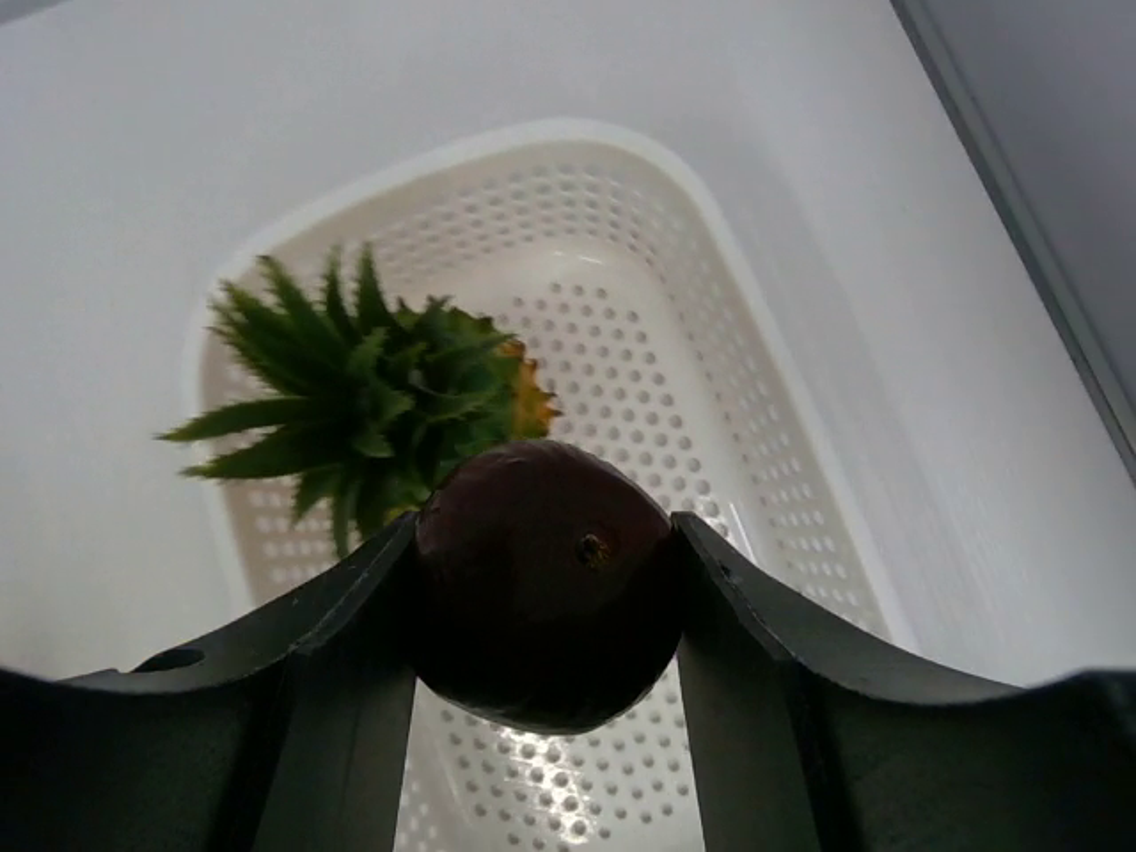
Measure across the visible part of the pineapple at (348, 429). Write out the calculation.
Actual size ≈ 7.9 cm
Edge pixels: (303, 516), (411, 310)
Apparent size = sqrt((411 - 303)^2 + (516 - 310)^2) = 233 px
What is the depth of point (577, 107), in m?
0.388
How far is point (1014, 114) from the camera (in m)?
0.369
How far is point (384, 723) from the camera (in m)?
0.106
